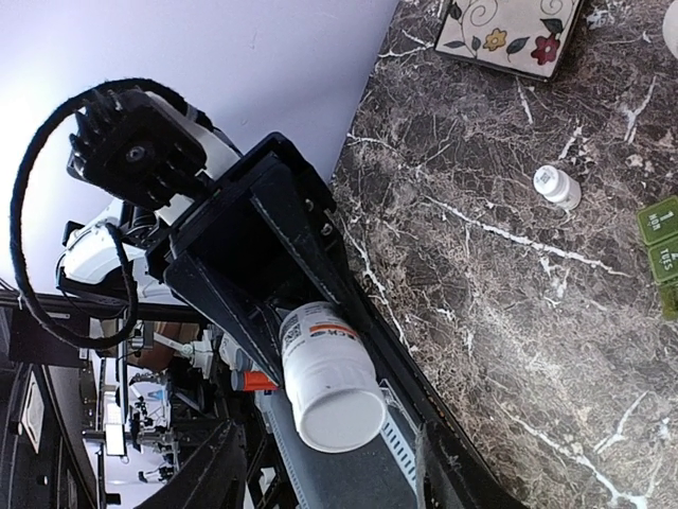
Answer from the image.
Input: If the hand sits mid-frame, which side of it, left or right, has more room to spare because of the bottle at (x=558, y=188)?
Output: left
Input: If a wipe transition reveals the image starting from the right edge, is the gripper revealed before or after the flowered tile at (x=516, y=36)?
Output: after
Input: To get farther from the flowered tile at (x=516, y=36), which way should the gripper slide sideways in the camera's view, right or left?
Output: left
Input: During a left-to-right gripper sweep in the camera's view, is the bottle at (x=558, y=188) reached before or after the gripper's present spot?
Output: after
